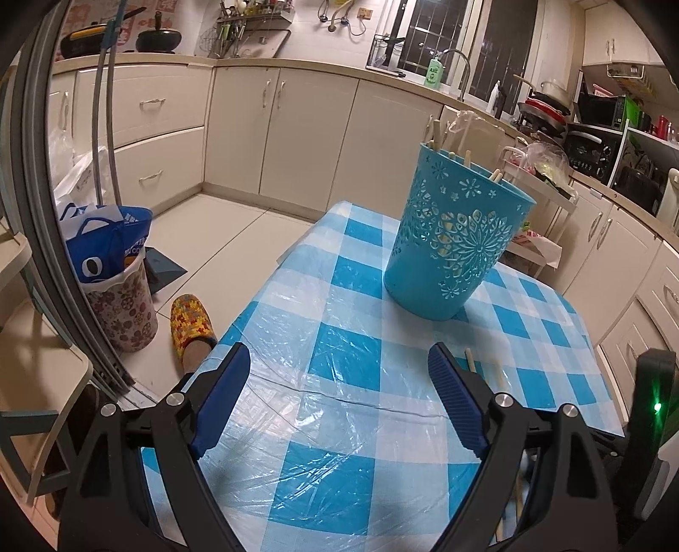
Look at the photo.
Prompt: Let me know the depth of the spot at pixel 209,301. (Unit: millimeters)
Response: Around 777 millimeters.

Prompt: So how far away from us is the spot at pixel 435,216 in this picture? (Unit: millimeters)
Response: Around 211 millimeters.

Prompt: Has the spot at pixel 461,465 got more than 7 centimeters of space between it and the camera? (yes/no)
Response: Yes.

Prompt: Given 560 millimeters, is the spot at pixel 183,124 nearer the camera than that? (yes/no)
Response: No.

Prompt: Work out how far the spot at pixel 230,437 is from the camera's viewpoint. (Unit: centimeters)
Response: Around 12.8 centimeters.

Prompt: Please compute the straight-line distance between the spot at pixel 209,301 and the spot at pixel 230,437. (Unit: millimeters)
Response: Around 739 millimeters.

